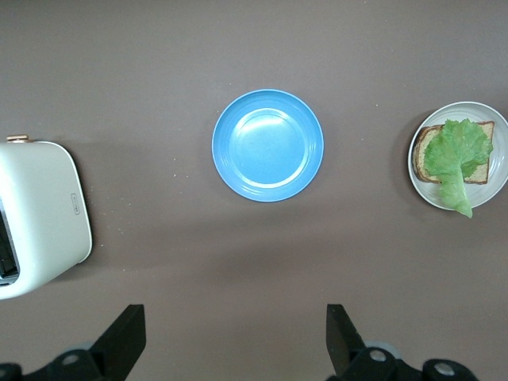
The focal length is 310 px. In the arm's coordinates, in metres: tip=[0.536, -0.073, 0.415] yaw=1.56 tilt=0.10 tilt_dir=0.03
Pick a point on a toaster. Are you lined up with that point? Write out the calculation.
Toaster: pixel (37, 218)
Going straight down, the gripper lands at: (250, 186)
Gap right in the image ≈ -0.306 m
Gap up in the image ≈ -0.017 m
Image right, in the arm's axes = (cos(yaw), sin(yaw)) = (cos(1.56), sin(1.56)) = (0.011, 1.000)
Image up, in the arm's axes = (-sin(yaw), cos(yaw)) = (-1.000, 0.011)
Move = gap right × image right + gap up × image up = -0.306 × (0.011, 1.000) + (-0.017) × (-1.000, 0.011) = (0.014, -0.306) m
Goal = tip + move = (0.536, -0.073) + (0.014, -0.306) = (0.550, -0.379) m
Length of the move = √(0.014² + (-0.306)²) = 0.306 m
Lined up (within 0.02 m)? 0.306 ≥ 0.02, so no
